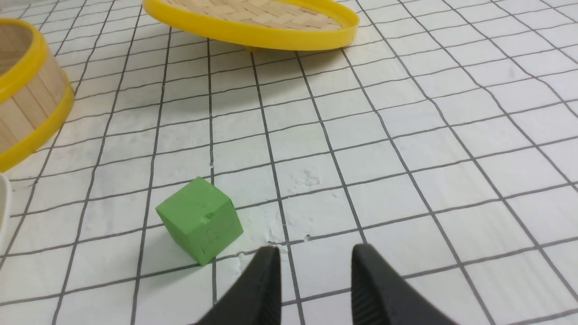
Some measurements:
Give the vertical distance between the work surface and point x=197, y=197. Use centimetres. It's 3.5 centimeters up.
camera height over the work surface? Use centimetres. It's 21.4 centimeters up.
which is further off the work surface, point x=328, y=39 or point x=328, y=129 It's point x=328, y=39.
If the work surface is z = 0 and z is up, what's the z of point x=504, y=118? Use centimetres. It's 0.0 centimeters up.
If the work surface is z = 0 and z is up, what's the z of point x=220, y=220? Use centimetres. It's 2.6 centimeters up.
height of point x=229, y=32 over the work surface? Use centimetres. It's 6.9 centimeters up.
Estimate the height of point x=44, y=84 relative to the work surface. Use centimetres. Its height is 4.0 centimeters.
